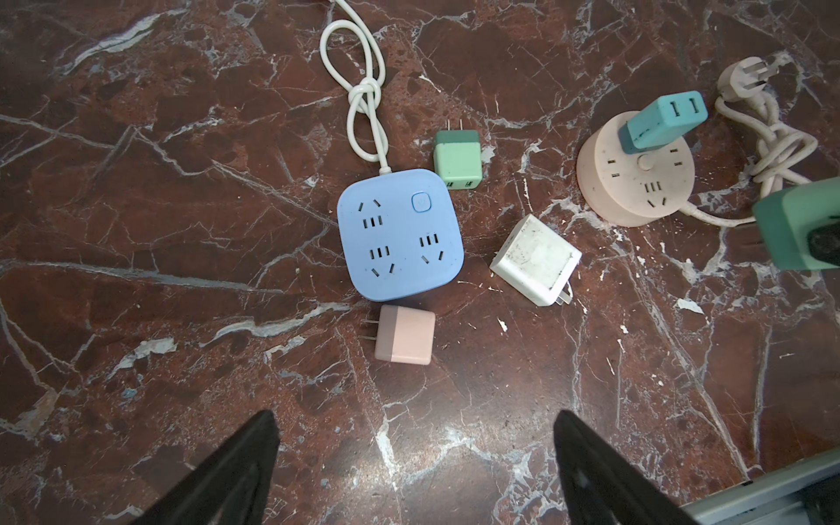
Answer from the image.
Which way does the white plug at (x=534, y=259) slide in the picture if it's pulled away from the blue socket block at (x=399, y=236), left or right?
right
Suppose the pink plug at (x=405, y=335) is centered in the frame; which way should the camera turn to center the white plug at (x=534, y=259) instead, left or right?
right
